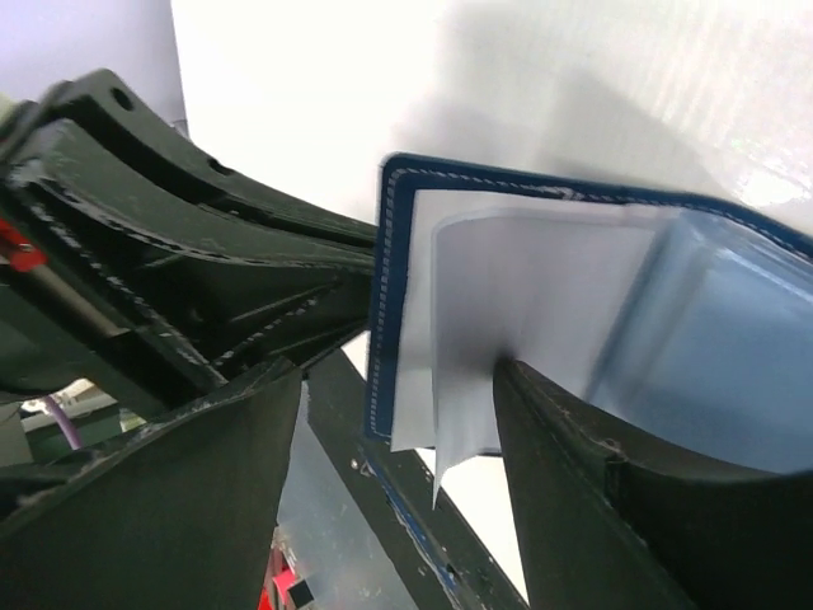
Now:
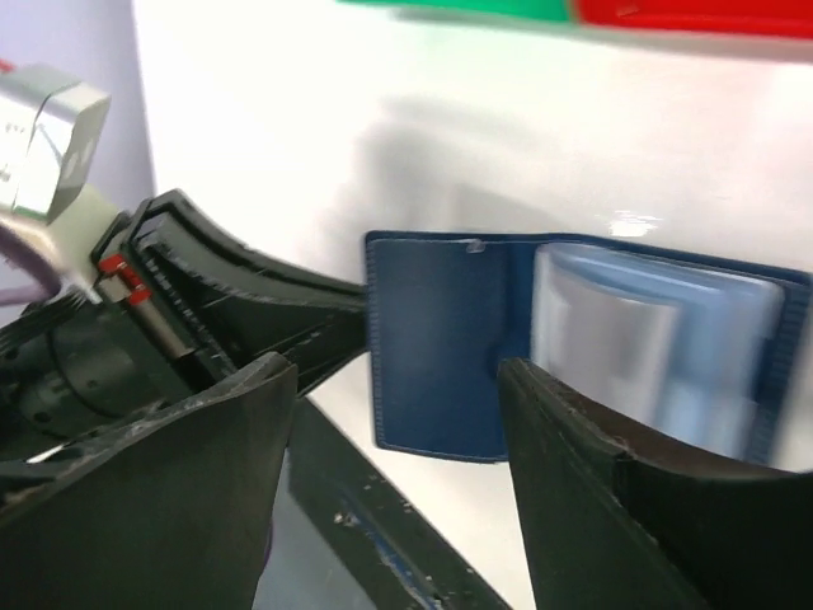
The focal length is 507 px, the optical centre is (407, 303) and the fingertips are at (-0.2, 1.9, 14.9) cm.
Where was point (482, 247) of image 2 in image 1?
[577, 200]
